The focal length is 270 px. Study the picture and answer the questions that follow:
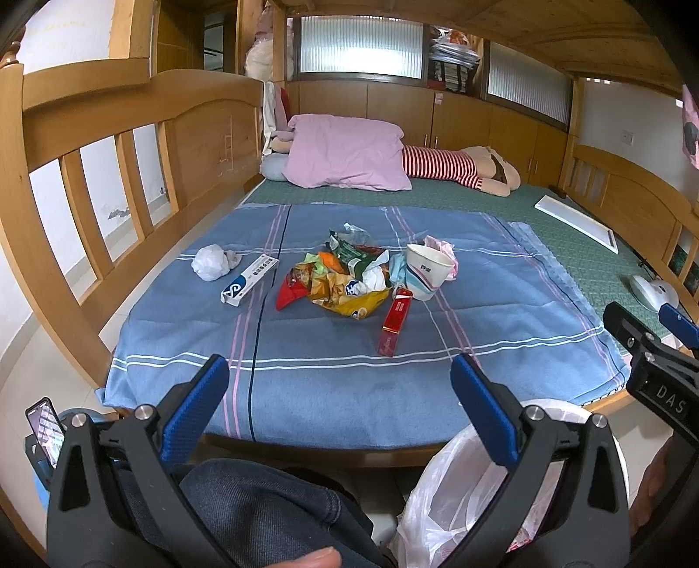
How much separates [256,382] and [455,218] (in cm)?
74.1

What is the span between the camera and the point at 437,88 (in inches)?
48.12

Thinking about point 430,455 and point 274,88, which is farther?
point 274,88

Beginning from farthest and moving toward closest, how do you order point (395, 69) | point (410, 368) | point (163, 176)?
point (395, 69)
point (163, 176)
point (410, 368)

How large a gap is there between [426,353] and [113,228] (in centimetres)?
207.9

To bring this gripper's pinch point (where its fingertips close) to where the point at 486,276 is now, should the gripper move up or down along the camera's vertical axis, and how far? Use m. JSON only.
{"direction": "up", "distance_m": 0.046}

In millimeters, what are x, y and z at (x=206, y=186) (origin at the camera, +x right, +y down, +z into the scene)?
(-386, -278, 685)

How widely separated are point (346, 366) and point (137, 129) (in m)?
0.602

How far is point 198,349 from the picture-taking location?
36.0 centimetres

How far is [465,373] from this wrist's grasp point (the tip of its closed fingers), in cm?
6.2

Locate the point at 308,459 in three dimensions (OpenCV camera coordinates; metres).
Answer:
(-0.040, 0.232, 0.293)

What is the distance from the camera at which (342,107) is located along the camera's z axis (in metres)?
1.286

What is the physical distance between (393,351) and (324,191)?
2.373 ft

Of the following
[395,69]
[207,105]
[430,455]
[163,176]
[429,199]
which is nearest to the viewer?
[430,455]

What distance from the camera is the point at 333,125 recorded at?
1036mm

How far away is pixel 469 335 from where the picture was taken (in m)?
0.400

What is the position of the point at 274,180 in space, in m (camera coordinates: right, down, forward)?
(-0.271, -0.425, 1.050)

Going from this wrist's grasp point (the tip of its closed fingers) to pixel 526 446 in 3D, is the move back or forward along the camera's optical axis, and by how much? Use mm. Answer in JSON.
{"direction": "back", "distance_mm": 78}

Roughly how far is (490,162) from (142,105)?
1.381 metres

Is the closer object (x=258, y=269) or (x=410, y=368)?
(x=410, y=368)

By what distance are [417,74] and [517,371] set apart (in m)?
1.614

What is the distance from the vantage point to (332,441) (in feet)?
0.935

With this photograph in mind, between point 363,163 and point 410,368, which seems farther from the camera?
point 363,163

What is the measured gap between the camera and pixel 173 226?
0.549 m

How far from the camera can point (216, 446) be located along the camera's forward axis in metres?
0.299

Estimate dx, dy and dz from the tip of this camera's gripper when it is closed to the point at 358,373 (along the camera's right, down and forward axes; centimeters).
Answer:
(2.6, 9.0, 22.0)

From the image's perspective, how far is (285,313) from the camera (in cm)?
43.7
